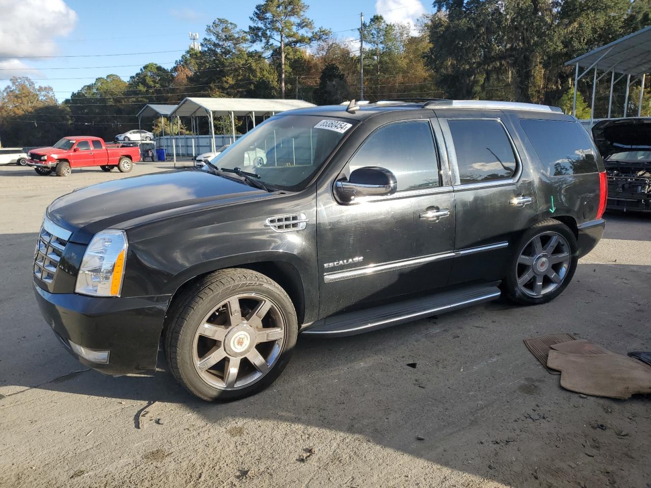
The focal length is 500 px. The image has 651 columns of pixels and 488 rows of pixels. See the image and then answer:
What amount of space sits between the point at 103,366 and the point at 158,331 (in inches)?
14.8

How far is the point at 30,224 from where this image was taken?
960 cm

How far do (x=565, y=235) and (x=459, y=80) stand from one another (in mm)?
38840

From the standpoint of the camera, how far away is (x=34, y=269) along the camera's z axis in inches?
131

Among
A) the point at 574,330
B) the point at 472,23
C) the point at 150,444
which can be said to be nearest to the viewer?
the point at 150,444

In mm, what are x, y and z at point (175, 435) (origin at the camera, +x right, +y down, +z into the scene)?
(-853, 1091, 2855)

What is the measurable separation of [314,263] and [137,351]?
1.23 meters

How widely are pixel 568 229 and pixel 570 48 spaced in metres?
35.6

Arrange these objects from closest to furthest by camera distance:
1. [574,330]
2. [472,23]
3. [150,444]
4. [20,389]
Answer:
[150,444] < [20,389] < [574,330] < [472,23]

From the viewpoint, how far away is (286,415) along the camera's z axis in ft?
10.1

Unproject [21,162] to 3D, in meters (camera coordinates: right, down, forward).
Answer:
(-20.39, -5.47, 33.56)

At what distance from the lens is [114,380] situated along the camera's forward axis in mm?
3486

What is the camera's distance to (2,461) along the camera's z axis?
2.62 metres

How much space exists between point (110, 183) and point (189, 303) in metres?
1.74

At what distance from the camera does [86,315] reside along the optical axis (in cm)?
277

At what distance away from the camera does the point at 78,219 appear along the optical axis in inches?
122

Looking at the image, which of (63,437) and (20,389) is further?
(20,389)

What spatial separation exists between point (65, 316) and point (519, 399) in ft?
9.27

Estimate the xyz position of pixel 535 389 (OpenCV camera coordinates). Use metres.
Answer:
(1.41, 0.98, 3.37)

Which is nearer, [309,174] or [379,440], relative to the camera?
[379,440]

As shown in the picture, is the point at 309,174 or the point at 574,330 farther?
the point at 574,330

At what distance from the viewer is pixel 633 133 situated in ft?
31.8

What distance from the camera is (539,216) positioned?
459cm
